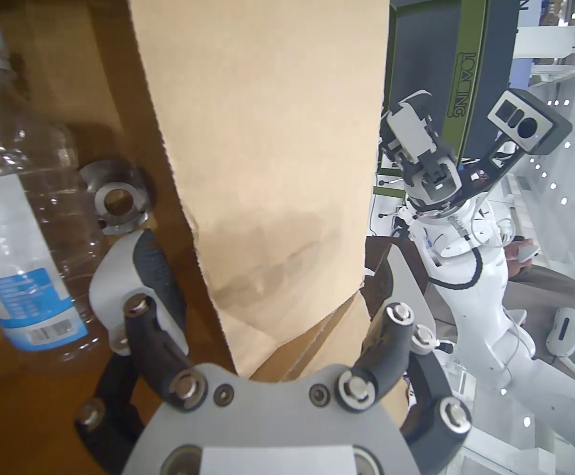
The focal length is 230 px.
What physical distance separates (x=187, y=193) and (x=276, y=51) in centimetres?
6.0

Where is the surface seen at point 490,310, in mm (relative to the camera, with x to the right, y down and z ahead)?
(339, 121, 374)

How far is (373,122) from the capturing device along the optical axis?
129mm

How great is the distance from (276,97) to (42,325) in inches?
6.14

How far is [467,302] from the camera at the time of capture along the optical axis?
0.376 metres

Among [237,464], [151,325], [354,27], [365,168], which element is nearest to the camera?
[237,464]

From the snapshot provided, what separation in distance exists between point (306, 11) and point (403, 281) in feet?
0.370

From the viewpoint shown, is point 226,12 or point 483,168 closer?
point 226,12

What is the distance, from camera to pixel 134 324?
0.069 m

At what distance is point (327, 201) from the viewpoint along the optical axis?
0.417 ft

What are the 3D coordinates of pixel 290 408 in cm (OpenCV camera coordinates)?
(0.1, 4.3, 5.6)

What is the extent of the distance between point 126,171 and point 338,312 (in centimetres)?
19.2

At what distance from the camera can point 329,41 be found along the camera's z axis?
90 mm

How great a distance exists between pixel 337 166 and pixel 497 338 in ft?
1.594

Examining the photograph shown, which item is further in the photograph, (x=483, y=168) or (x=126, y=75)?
(x=483, y=168)

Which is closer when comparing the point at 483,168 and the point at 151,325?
the point at 151,325

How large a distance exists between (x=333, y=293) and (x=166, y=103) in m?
0.147

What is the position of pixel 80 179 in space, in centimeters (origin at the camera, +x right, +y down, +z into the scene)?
(-12.5, -3.5, 12.3)

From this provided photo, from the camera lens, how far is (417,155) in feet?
0.690

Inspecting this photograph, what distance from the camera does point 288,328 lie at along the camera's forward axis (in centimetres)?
14.4

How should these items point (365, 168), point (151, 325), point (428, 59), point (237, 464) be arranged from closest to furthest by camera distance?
point (237, 464) → point (151, 325) → point (365, 168) → point (428, 59)

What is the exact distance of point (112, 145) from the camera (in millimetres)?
151

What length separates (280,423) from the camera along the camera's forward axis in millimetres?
53
